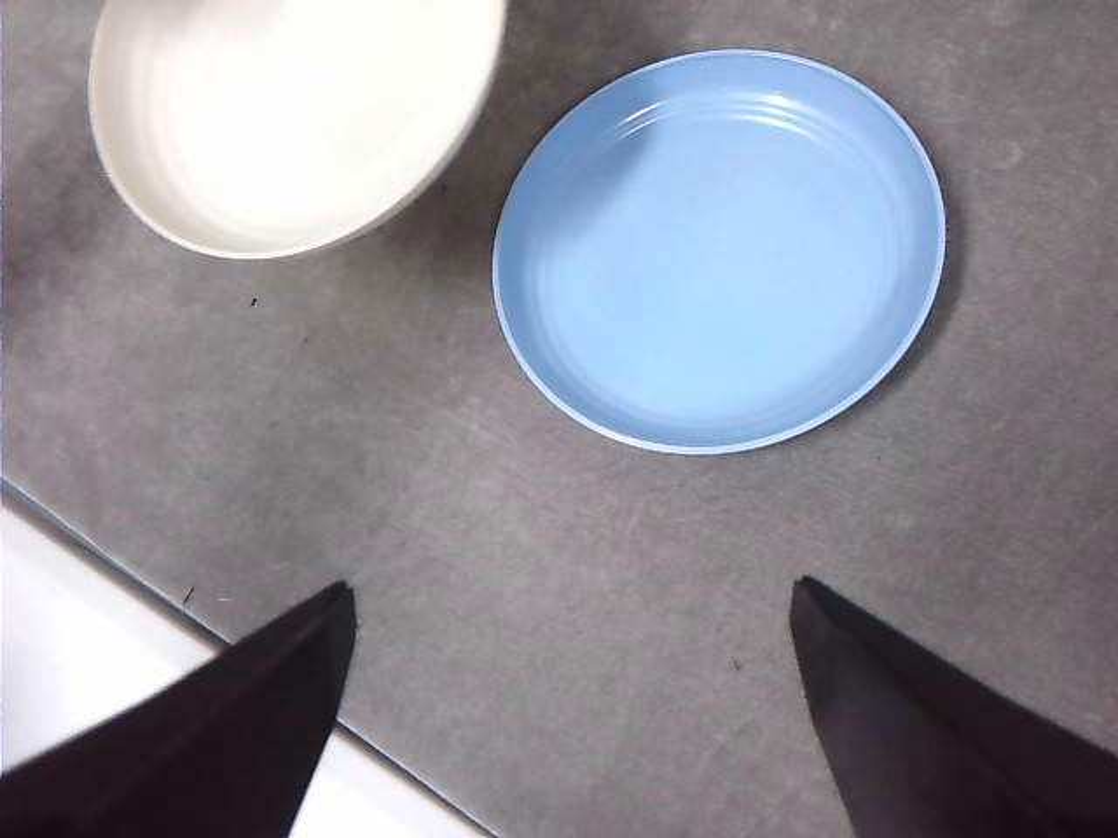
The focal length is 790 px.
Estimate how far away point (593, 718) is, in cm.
33.2
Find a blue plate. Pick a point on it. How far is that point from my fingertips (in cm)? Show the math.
Where the fingertips would meet: at (579, 605), depth ≈ 12.3 cm
Blue plate: at (720, 245), depth ≈ 37.7 cm
Ahead = object depth − fingertip depth = 37.7 − 12.3 = 25.4 cm
Right of the fingertips ≈ 7.0 cm
Down from the fingertips ≈ -11.2 cm
Total distance = √(ahead² + right² + down²) = √(25.4² + 7.0² + (-11.2)²) = 28.6 cm
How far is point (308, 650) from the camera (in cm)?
10.3
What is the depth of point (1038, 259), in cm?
34.4
